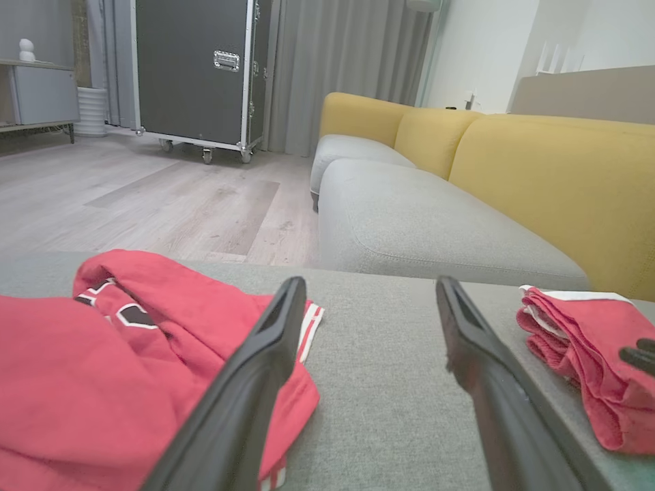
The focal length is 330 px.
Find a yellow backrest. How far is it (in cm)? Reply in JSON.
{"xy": [651, 198], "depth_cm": 66.7}
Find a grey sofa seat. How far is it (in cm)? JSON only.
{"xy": [406, 227], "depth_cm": 70.2}
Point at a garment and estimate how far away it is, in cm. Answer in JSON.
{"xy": [78, 377], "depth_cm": 17.3}
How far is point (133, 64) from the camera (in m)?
2.039
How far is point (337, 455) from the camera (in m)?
0.189
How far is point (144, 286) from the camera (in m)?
0.244
